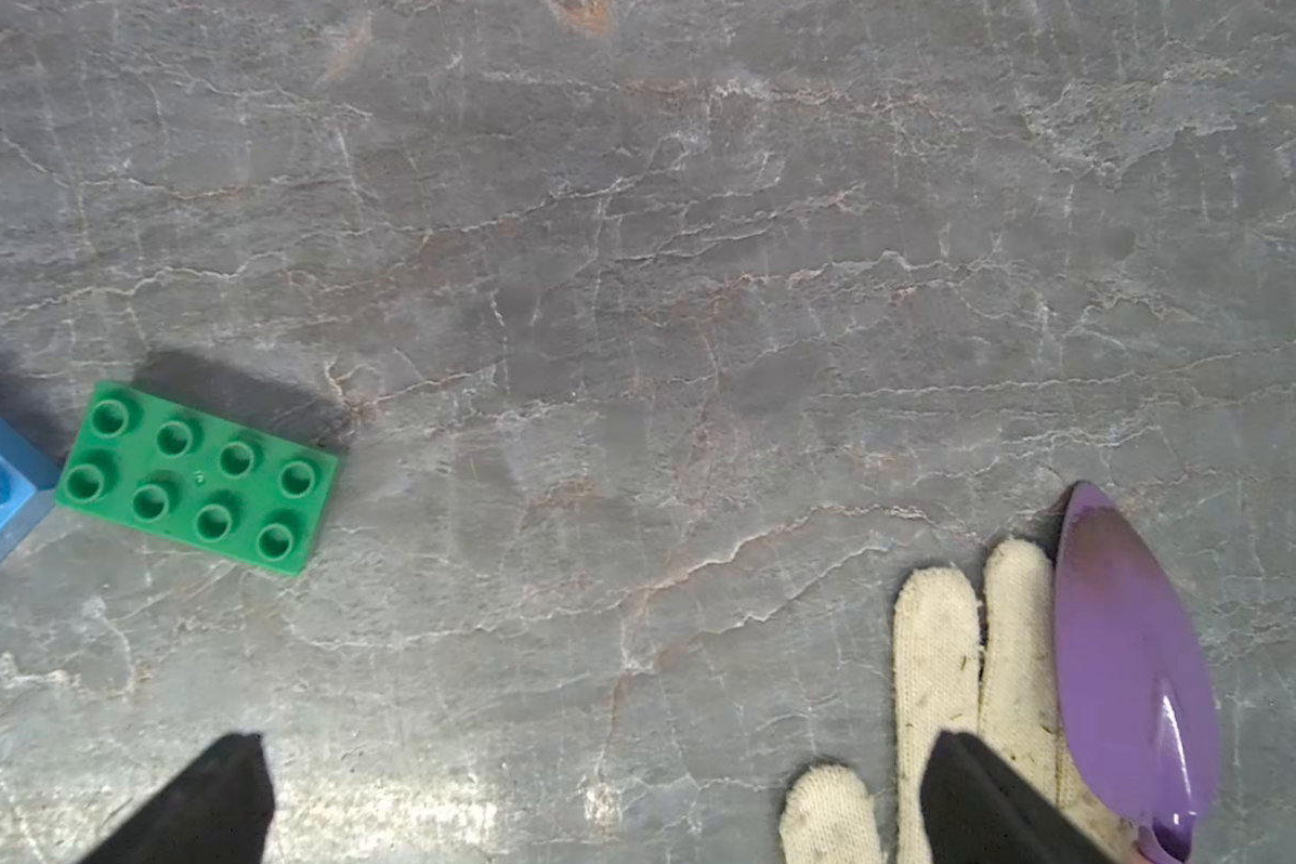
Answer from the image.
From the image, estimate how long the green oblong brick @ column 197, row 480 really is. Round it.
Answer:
6 centimeters
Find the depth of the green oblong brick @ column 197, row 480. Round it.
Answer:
19 centimeters
